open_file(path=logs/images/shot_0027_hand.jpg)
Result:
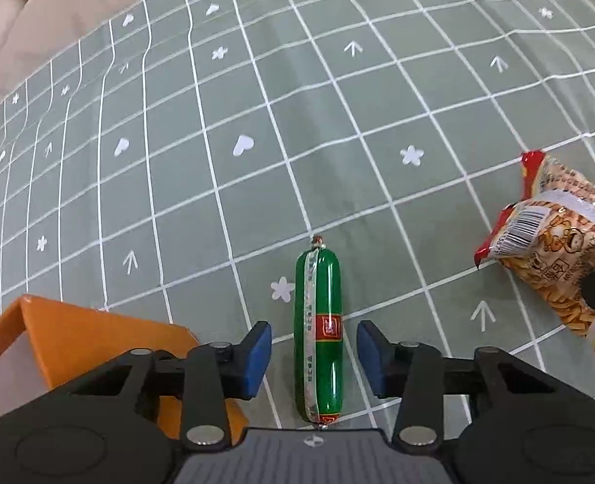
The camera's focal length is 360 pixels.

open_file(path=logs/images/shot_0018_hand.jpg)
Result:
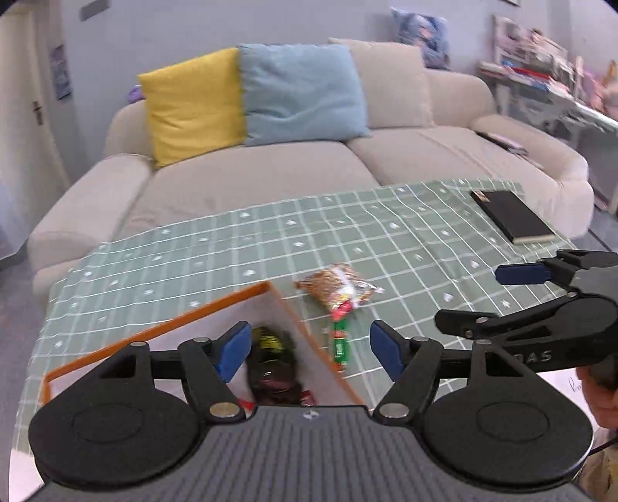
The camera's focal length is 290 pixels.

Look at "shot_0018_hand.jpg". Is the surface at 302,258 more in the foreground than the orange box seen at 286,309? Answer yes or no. No
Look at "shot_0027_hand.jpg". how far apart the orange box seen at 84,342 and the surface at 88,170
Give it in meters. Approximately 0.199 meters
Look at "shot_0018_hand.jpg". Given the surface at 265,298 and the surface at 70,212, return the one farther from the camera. The surface at 70,212
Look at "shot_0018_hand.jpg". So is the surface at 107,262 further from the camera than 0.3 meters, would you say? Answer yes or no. Yes
